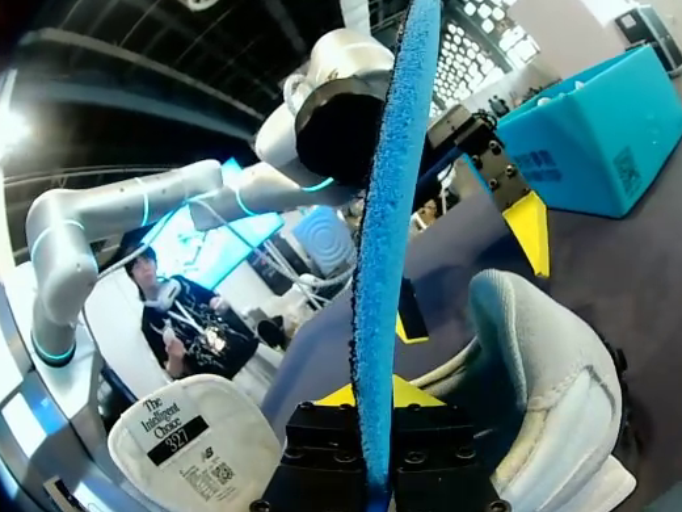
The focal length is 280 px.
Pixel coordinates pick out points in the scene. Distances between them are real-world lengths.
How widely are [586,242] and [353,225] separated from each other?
10.661ft

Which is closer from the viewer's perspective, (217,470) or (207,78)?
(217,470)

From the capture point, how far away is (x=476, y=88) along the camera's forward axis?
569.5 centimetres

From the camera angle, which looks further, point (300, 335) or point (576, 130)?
point (300, 335)

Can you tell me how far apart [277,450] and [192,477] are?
0.156 feet

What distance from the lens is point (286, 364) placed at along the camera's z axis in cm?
63.0

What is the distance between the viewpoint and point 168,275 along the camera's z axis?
5.469 feet

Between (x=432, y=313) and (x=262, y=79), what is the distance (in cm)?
675.8

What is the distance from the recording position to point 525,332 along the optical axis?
0.213ft

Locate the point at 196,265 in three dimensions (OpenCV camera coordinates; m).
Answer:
(-1.007, 0.051, 1.723)

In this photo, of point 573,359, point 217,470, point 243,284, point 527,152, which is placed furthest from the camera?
point 243,284

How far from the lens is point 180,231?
171.4cm

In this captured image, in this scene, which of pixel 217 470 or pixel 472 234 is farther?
pixel 472 234

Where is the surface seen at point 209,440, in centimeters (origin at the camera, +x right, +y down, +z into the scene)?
(-6.7, 8.4, 9.9)

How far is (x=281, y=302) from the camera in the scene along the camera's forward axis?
4.320 meters

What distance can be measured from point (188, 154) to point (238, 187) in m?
6.163

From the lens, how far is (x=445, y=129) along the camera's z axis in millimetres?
151

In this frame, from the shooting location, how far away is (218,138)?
579.4 centimetres

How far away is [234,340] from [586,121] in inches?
66.21

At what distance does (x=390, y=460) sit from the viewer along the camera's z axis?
0.062m

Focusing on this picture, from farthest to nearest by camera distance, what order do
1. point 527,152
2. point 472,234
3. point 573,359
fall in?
point 472,234 > point 527,152 > point 573,359

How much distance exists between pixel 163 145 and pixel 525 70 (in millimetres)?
7916

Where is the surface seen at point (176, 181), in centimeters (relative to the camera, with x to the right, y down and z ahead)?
(-35.2, -15.9, 49.6)
